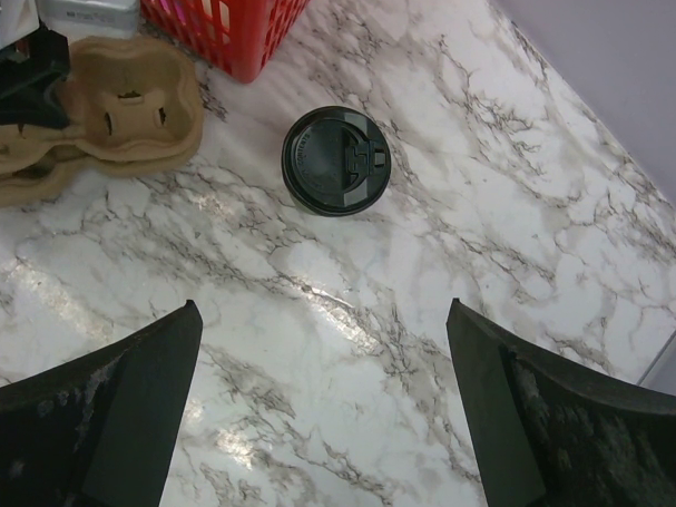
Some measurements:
Question: Please report the distance between the lens and the spot at (251,204).
Answer: That's 44.6 cm.

Question: Looking at this photo, what's the depth of the spot at (515,382)?
Answer: The camera is 9.2 cm from the spot at (515,382).

Question: Compared with the spot at (440,251), is the spot at (173,129) closer to the camera? Answer yes or no.
Answer: yes

Question: Which lies at the greater depth: the spot at (505,106) or the spot at (224,393)?
Answer: the spot at (505,106)

Question: Estimate how far the spot at (440,251) lies from the spot at (224,393) in the physical scene.
Answer: About 27.2 cm, straight-line.

Question: The spot at (505,106) is how far from the spot at (515,382)?
Answer: Roughly 48.8 cm in a straight line.

Question: how far between the spot at (363,391) and the spot at (251,204)
Answer: Approximately 22.7 cm.

Question: i need the depth for the spot at (363,391)
Answer: 45.9 cm from the camera.

